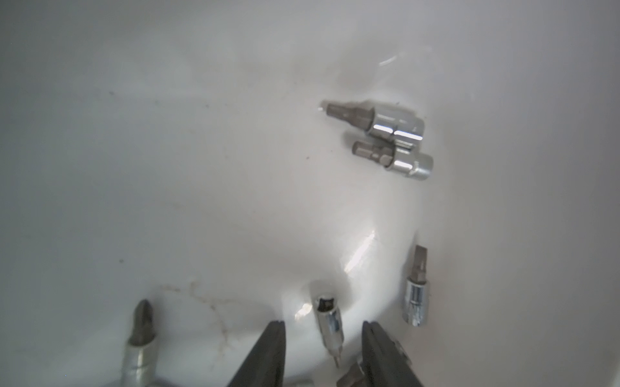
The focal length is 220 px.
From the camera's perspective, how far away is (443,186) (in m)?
0.10

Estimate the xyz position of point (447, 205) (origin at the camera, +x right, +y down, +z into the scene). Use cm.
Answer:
(6.3, 0.2, 10.3)

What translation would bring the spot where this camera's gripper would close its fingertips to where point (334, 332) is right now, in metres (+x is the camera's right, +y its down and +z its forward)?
(0.009, 0.008, 0.008)

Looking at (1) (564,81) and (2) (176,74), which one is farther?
(1) (564,81)

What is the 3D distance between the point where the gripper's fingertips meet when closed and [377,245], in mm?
42

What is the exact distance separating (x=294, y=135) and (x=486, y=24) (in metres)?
0.09

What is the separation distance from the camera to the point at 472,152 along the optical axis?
99 millimetres

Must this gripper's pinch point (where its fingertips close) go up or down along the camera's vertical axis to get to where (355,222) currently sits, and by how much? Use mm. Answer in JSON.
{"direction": "up", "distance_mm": 41}

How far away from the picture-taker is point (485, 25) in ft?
0.28

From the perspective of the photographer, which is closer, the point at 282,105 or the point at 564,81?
the point at 282,105

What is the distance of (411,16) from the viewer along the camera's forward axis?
80 millimetres

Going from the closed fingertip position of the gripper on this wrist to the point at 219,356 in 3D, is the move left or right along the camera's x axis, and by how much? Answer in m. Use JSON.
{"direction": "left", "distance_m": 0.042}

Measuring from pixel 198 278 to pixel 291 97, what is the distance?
0.07 meters

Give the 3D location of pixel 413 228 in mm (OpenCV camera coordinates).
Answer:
(46, 12, 102)

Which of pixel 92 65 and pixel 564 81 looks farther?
pixel 564 81

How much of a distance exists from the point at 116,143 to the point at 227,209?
1.58 inches

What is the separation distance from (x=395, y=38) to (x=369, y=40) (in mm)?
10

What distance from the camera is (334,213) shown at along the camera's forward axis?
9.2 centimetres

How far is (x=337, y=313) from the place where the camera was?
102 mm

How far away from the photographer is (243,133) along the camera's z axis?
79 millimetres

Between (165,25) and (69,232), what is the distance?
72 millimetres

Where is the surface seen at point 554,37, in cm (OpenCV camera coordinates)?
(10.3, -6.6, 9.3)

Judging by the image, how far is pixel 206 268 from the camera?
86mm

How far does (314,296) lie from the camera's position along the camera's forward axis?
0.323 feet
